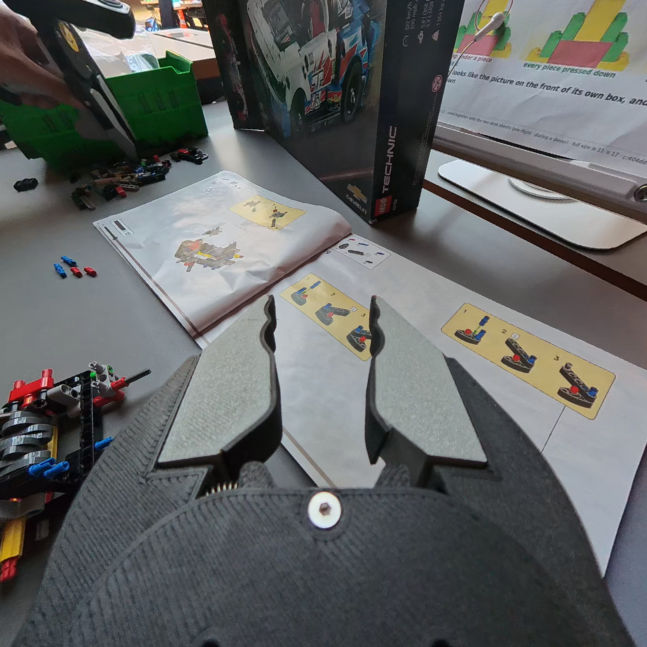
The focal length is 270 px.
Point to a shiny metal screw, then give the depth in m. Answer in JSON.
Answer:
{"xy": [324, 509], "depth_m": 0.052}

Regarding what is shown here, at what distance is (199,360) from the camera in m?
0.090

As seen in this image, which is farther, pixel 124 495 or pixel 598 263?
pixel 598 263

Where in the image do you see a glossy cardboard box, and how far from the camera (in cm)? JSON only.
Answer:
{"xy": [325, 94], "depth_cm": 29.7}

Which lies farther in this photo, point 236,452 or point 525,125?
point 525,125

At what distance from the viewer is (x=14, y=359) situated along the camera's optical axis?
0.725 feet

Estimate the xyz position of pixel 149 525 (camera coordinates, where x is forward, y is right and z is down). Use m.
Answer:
(0.051, -0.033, 0.038)

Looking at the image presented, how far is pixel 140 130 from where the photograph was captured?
472mm

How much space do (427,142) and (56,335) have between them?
0.382 meters

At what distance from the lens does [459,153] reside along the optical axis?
0.891 feet

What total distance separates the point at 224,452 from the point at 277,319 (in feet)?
0.542

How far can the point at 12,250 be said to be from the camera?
320mm

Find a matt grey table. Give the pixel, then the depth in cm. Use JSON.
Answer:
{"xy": [87, 322], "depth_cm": 24.3}

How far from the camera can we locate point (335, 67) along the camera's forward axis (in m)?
0.262

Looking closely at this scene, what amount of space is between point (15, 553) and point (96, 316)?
0.176m

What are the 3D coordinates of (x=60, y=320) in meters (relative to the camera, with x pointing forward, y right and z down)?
(0.245, -0.238, -0.003)

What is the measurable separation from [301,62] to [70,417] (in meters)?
0.414

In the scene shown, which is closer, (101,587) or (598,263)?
(101,587)

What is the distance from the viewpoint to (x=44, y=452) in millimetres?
153

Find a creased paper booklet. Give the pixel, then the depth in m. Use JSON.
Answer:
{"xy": [224, 245], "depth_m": 0.289}

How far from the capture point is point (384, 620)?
0.125 ft
